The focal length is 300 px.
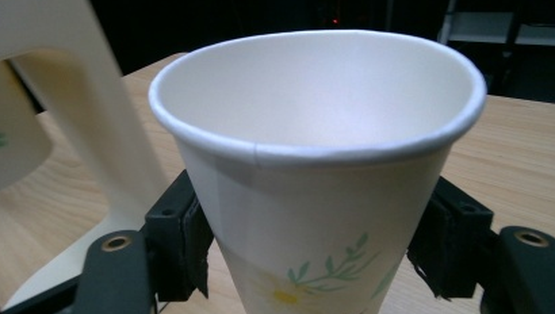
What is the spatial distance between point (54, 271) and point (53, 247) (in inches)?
1.67

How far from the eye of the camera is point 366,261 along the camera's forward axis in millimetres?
60

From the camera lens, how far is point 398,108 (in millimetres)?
82

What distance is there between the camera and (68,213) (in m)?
0.286

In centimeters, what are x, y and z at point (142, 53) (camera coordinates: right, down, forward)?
(-57.4, -44.2, 125.6)

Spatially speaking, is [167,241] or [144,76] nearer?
[167,241]

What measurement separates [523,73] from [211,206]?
1143 millimetres

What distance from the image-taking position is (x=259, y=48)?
3.54 inches

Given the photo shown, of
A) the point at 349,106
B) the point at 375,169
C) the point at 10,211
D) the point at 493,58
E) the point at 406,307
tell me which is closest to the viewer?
the point at 375,169

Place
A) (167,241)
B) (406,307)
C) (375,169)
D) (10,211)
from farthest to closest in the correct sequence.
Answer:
(10,211) > (406,307) > (167,241) > (375,169)

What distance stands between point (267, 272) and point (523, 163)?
312 millimetres

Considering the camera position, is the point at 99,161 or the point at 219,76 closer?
the point at 219,76

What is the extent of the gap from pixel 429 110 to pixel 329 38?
0.122ft

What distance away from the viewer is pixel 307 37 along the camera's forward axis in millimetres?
91

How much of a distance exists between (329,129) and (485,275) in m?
0.057

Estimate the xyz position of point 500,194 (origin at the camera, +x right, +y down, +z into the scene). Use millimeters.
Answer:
(188, 31, 245)

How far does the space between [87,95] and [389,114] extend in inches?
5.19

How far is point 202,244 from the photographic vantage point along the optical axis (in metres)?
0.078

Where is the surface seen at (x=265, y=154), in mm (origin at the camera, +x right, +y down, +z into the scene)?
(-2, 0, 43)

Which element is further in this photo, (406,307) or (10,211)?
(10,211)

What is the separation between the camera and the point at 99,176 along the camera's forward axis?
0.207 meters

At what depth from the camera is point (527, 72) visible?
878mm

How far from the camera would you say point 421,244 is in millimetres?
81
